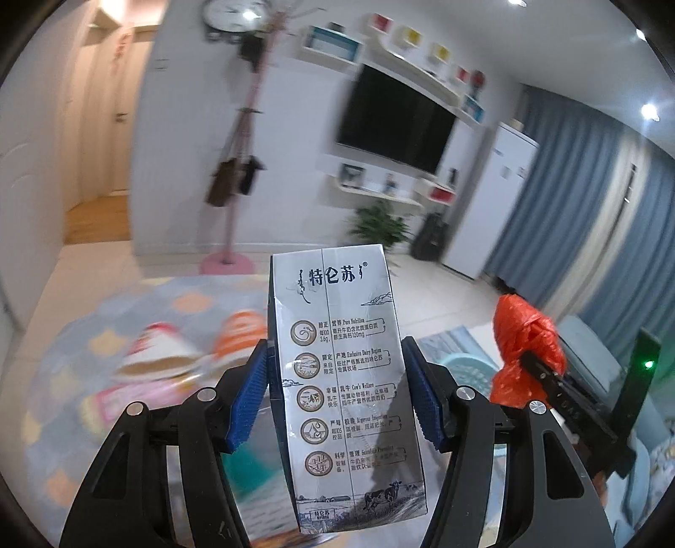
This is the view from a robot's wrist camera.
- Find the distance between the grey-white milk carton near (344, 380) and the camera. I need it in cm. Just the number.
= 9.5
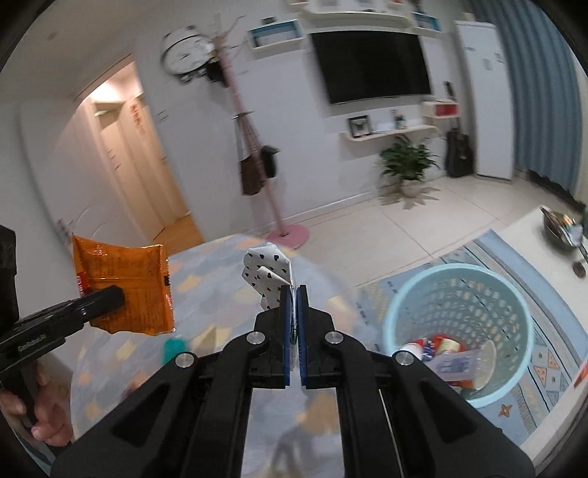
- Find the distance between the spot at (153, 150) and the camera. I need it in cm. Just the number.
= 265.4
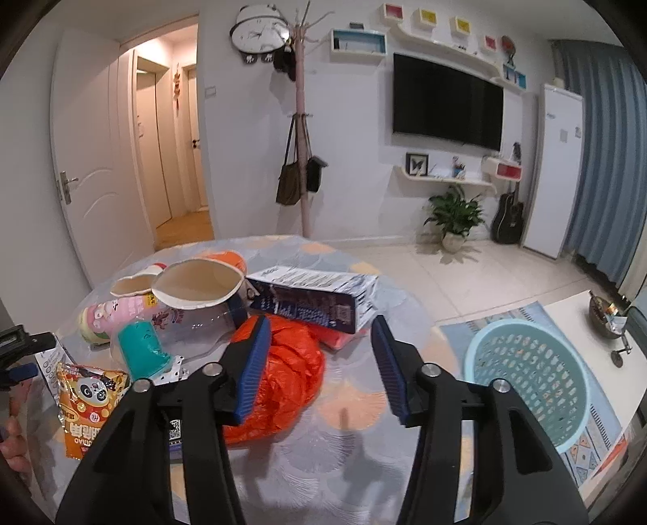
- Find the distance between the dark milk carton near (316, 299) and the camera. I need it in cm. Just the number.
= 21.6
